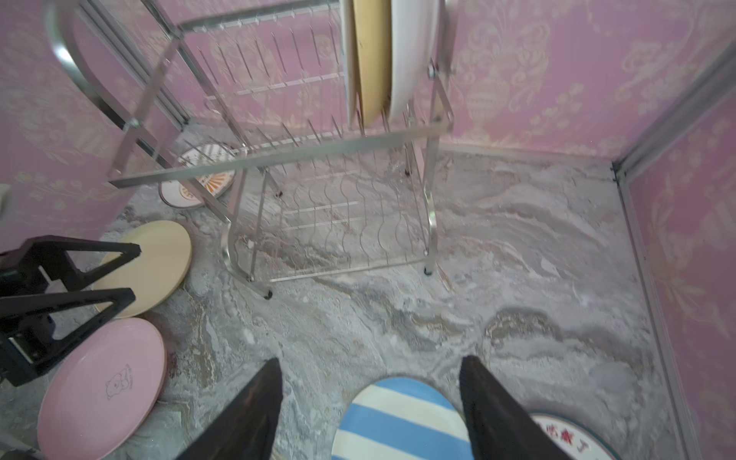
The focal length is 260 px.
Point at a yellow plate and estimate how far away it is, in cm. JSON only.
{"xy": [374, 31], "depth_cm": 17.2}
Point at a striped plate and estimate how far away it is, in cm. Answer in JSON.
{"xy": [402, 422], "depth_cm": 38.6}
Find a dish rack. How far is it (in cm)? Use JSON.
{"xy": [338, 205], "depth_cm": 58.4}
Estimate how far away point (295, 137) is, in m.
0.71
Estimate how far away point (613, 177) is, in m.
0.55
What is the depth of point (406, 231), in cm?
53.6
